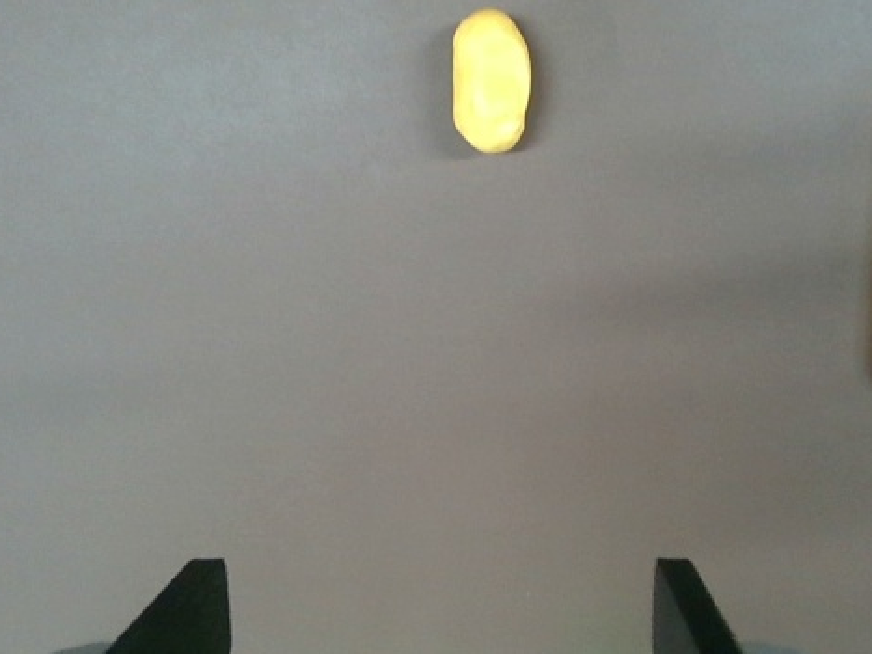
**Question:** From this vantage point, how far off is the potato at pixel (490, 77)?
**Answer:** 0.456 meters.

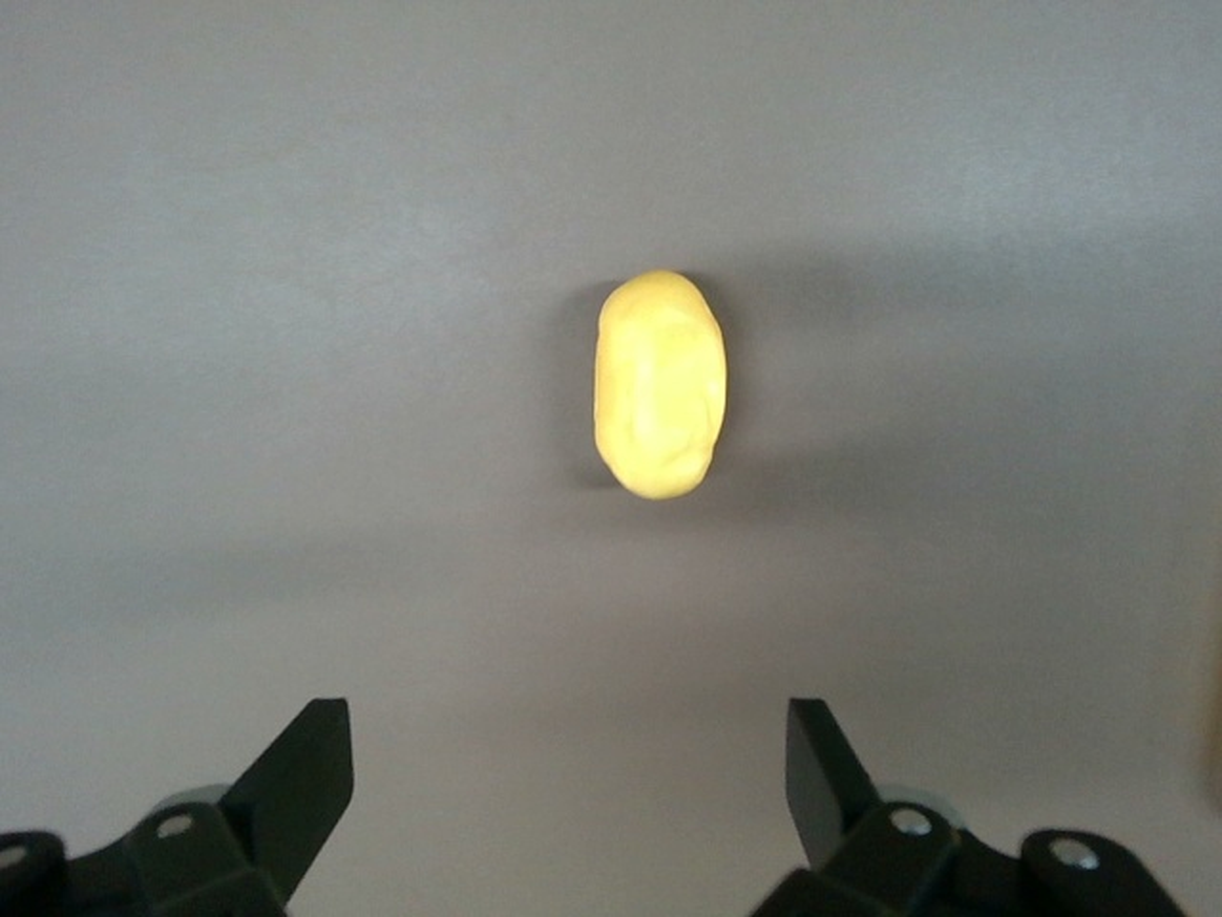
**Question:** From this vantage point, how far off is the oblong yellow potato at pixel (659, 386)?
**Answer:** 0.261 meters.

